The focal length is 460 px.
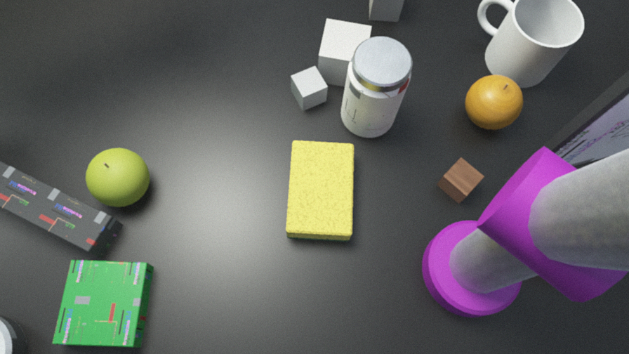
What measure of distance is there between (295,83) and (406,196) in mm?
189

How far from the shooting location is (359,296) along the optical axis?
50.1cm

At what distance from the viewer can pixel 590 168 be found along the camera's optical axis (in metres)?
0.232

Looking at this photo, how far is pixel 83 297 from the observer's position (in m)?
0.465

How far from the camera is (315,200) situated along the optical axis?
507mm

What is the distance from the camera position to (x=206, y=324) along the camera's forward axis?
19.09 inches

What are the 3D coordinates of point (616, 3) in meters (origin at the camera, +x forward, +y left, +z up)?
(0.664, -0.436, 0.250)

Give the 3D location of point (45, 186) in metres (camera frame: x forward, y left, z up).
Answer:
(0.497, 0.290, -0.010)

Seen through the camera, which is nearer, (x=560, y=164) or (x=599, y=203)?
(x=599, y=203)

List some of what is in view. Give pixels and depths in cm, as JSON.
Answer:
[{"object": "jar", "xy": [375, 86], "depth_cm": 46.5}, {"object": "block", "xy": [309, 88], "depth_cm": 55.6}, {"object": "sponge", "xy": [321, 191], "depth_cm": 51.1}]

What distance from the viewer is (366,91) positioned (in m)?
0.479

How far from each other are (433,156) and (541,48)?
0.566 ft

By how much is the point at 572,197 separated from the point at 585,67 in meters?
0.481

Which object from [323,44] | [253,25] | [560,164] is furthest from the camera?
[253,25]

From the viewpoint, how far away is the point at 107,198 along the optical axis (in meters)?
0.486

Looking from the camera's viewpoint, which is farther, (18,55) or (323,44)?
(18,55)

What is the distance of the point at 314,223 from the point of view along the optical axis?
497mm

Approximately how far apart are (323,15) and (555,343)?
49.2cm
